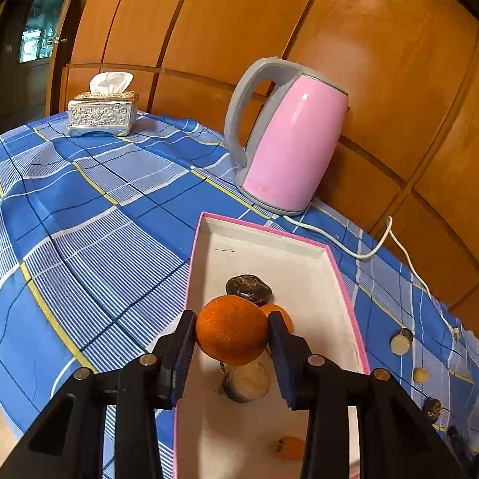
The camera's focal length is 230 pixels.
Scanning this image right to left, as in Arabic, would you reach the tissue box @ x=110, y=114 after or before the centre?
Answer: after
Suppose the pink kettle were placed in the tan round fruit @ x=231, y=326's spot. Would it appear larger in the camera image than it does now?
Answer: yes
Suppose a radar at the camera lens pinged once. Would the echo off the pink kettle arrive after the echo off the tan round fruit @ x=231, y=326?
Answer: yes
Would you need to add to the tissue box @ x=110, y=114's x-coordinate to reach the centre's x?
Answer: yes
